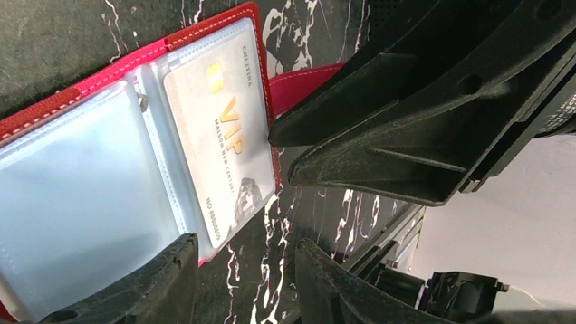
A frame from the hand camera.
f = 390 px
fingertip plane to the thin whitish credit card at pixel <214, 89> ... 0.06 meters
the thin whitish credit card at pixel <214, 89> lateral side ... Left
